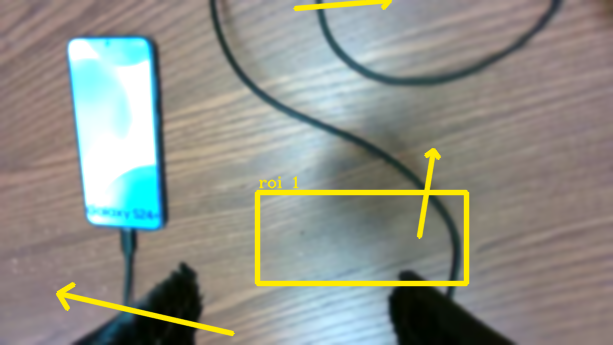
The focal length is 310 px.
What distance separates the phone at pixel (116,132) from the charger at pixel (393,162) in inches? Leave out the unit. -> 9
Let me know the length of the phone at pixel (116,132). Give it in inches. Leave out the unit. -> 6
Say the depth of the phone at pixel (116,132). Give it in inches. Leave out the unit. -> 10
